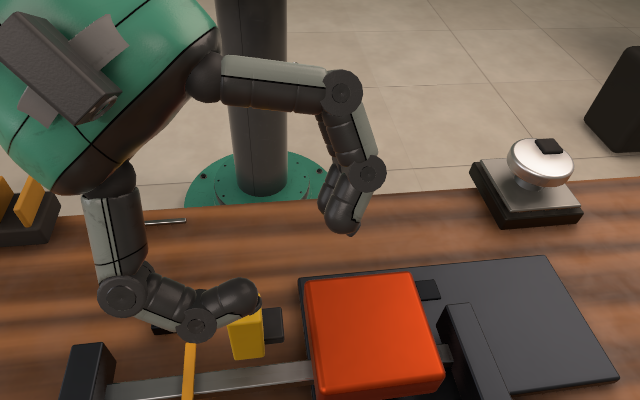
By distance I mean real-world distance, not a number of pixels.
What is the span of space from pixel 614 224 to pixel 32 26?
570 millimetres

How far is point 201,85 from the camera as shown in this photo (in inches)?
6.09

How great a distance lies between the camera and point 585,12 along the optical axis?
2906 mm

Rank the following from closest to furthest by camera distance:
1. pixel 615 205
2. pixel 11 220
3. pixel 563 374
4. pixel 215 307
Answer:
pixel 215 307, pixel 563 374, pixel 11 220, pixel 615 205

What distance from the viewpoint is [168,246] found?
1.450 feet

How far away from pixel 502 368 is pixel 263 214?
0.28 metres

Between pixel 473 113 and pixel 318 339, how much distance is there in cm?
191.6

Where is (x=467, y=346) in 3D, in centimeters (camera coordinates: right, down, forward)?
(11.0, 10.9, 32.0)

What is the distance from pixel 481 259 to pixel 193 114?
1.67 m

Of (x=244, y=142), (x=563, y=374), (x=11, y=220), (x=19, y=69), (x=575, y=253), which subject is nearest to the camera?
(x=19, y=69)

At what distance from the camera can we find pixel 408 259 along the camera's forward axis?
44.7 cm

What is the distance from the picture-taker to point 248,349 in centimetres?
29.5

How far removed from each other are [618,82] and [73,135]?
2.15 m

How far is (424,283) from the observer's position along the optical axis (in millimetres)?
411

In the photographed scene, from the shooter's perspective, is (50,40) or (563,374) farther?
(563,374)

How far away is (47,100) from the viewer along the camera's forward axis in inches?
4.93

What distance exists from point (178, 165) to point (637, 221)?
1.49 meters

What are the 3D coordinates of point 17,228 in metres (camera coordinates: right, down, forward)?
(-0.294, 0.028, 0.417)

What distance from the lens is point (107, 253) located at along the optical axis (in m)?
0.18

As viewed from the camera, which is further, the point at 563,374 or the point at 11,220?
the point at 11,220

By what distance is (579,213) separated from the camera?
47.9 centimetres

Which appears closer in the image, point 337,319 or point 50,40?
point 50,40

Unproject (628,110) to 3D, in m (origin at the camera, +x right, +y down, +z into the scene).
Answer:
(1.252, -0.363, 1.742)
